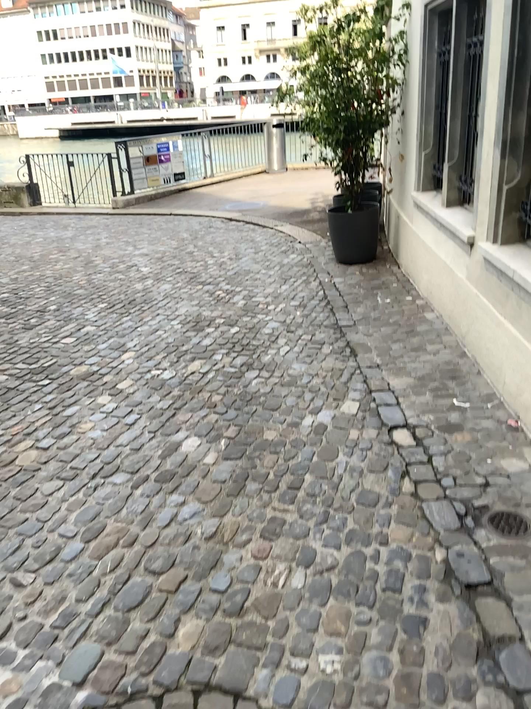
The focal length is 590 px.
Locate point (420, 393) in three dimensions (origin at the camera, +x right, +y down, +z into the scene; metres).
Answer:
(0.84, 0.25, 3.17)

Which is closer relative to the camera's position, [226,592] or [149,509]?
[226,592]

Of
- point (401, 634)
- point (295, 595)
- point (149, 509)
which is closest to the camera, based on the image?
point (401, 634)

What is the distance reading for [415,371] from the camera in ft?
11.2

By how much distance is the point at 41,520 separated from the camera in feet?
7.59

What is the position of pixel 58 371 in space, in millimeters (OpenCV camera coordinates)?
(-1286, 152, 3664)

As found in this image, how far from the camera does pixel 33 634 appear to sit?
1.80 metres

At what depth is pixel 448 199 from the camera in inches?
166

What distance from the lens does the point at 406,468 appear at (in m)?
2.54

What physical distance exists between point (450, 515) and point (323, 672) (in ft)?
2.79

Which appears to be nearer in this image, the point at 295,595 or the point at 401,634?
the point at 401,634

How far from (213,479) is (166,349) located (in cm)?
155

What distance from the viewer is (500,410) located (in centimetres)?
293

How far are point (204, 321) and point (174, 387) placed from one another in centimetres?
110

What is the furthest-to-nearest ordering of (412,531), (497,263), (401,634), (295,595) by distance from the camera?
(497,263) > (412,531) > (295,595) > (401,634)

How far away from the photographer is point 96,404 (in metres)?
3.22

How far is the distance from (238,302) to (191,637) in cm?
326

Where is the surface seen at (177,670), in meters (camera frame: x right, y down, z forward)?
(-0.25, 0.92, 1.67)

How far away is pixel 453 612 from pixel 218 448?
1284 millimetres

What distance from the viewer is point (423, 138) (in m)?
4.82

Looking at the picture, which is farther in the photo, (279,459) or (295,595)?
(279,459)

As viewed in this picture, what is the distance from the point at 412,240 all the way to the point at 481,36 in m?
1.62

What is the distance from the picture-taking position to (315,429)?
2881mm
